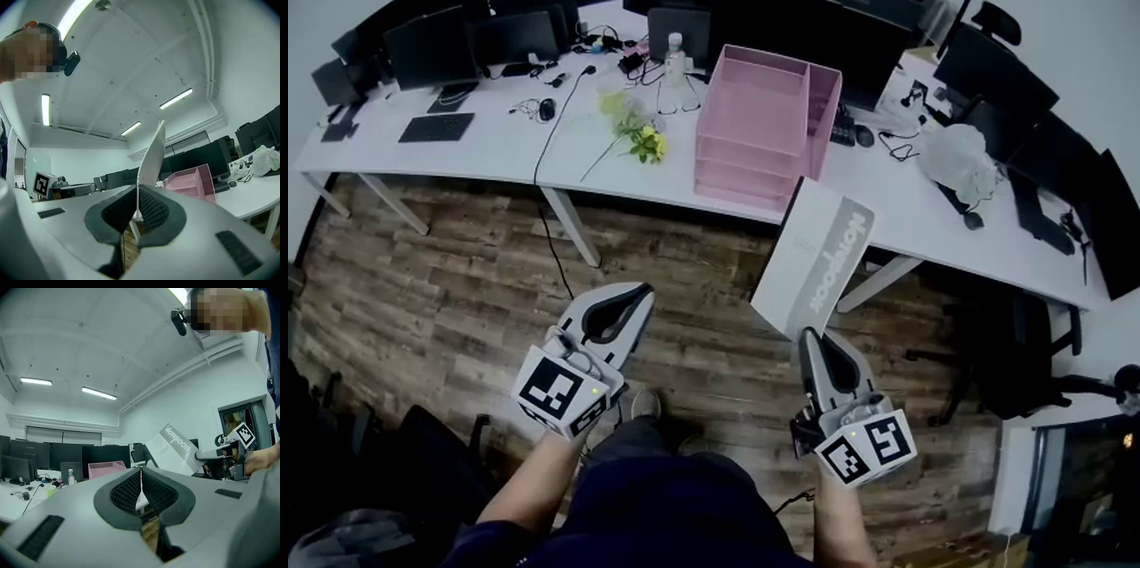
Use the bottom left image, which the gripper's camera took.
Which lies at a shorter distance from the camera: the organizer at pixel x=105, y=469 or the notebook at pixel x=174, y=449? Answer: notebook
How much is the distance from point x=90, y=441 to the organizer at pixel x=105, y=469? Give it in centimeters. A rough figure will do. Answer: 326
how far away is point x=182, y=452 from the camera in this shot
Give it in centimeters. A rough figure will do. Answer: 24
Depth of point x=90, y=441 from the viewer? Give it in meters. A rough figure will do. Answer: 3.32
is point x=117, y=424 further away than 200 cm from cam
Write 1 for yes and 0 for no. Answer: 1
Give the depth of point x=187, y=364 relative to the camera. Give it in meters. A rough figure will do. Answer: 1.52
